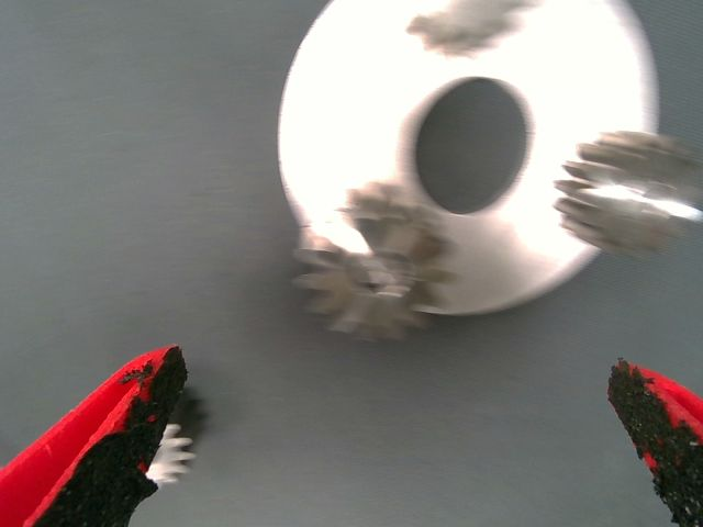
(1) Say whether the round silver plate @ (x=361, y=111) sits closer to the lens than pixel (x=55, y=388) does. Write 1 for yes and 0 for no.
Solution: 1
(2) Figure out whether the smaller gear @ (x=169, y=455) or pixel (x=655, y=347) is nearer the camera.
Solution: smaller gear @ (x=169, y=455)
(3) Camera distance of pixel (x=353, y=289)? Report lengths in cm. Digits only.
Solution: 14.3
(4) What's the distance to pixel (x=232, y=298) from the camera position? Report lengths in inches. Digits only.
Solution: 7.2
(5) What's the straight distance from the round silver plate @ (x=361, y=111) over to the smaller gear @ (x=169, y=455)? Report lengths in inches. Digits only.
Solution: 6.3
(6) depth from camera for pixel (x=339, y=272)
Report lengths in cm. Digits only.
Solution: 14.3
